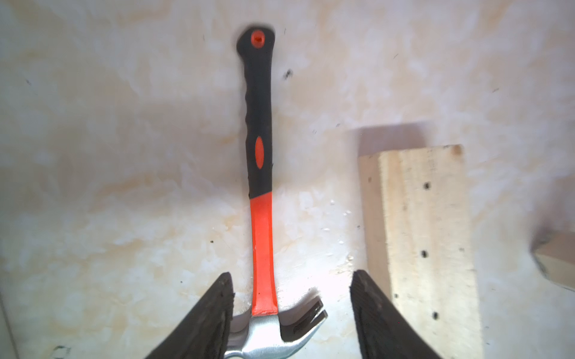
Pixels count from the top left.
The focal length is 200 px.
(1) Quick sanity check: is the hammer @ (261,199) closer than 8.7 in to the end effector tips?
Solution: yes
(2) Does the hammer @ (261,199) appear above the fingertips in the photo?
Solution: yes
